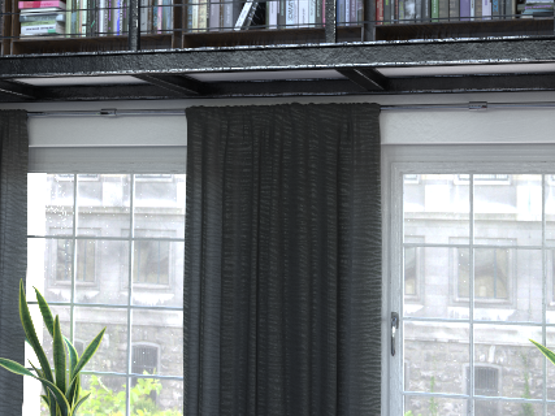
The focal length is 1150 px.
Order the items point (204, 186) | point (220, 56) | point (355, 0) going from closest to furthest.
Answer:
1. point (220, 56)
2. point (355, 0)
3. point (204, 186)

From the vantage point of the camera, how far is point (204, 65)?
4.63 m

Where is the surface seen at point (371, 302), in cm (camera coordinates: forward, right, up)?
(528, 42, -42)

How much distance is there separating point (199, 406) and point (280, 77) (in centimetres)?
158

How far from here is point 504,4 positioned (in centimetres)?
496

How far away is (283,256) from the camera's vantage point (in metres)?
5.39

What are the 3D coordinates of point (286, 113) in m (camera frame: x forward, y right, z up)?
(5.38, 0.04, 0.44)

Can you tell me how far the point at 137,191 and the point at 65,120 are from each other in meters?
0.52

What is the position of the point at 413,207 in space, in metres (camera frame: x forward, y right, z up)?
(5.47, 0.64, 0.01)

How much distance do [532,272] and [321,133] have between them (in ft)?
3.72

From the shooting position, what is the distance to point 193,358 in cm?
549

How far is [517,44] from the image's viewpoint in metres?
4.31

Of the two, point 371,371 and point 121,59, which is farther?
point 371,371

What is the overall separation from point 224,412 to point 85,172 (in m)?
1.44

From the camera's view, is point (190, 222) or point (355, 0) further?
point (190, 222)

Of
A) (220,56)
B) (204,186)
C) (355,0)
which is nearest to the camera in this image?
(220,56)

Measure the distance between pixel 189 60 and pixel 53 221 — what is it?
168 cm

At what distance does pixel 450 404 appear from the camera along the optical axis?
17.7 ft

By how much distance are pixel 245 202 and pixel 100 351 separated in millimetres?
1145

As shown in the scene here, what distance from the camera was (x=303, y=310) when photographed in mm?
5307

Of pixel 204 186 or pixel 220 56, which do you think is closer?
pixel 220 56

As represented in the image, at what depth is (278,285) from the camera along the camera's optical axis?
5371mm

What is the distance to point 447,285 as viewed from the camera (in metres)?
5.42
